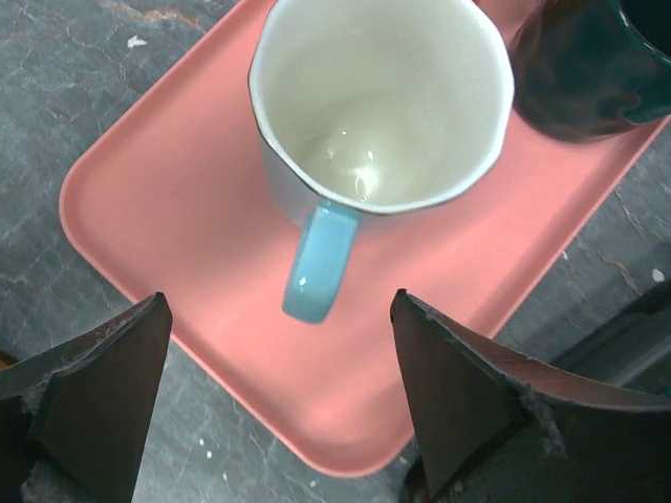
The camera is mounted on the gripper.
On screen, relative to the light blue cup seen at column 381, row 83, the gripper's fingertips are lower.
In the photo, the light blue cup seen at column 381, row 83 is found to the right of the gripper.
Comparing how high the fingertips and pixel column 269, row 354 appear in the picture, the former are higher.
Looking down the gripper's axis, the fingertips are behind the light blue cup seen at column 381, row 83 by 97 mm.
